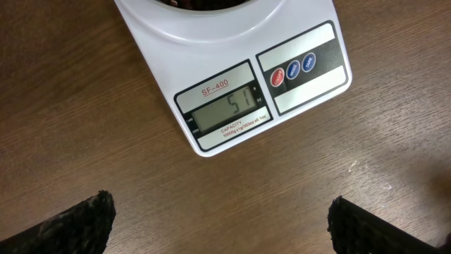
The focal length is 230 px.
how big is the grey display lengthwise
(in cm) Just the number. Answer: 5.1
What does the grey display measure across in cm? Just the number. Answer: 1.7
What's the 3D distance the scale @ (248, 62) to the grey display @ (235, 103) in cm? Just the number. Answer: 3.4
